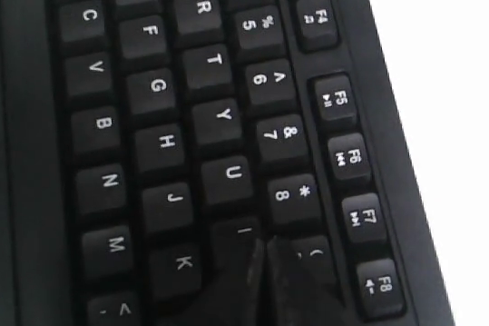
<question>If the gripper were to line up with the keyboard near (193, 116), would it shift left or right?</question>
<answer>left</answer>
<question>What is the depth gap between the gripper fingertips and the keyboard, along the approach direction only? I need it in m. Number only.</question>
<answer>0.04</answer>
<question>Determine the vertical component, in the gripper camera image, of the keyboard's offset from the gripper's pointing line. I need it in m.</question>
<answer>0.04 up</answer>
